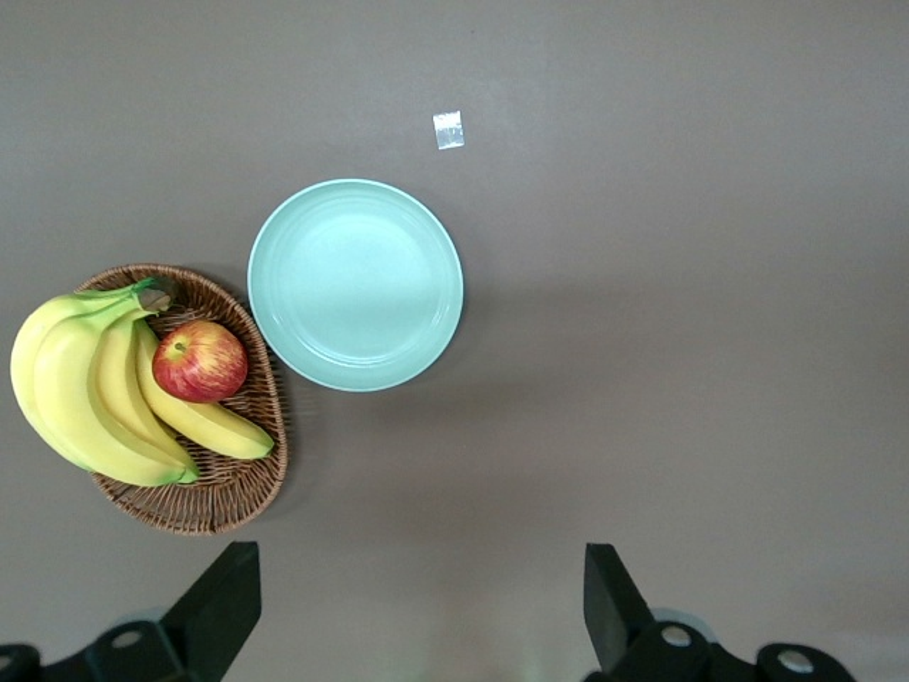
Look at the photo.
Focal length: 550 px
Is the mint-green plate @ (x=355, y=277) or the apple bigger in real life?
mint-green plate
Relative to the apple, is the mint-green plate @ (x=355, y=277) on the left or the right in the image?
right
quick one: does the apple move right or left to get to the small pale scrap?
right
Picture-wise, is the brown wicker basket @ (x=232, y=490) up or down from the apple?
down
To bring the brown wicker basket @ (x=232, y=490) to the small pale scrap, is the motion to the right or to the left in the image?
right
